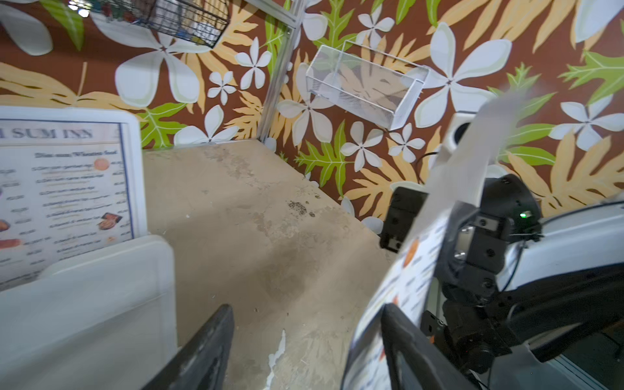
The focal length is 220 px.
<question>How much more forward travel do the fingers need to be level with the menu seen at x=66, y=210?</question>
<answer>Around 13.9 centimetres to go.</answer>
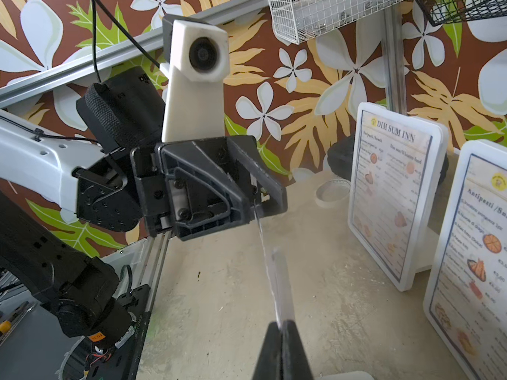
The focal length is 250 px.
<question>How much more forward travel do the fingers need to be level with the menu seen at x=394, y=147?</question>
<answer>Around 25.6 centimetres to go.</answer>
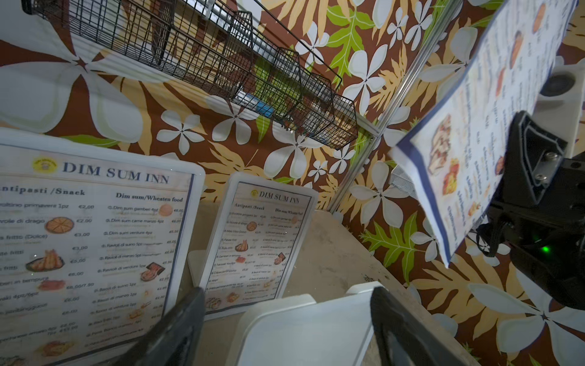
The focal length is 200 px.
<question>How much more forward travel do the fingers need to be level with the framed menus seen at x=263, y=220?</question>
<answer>Around 19.0 centimetres to go.</answer>
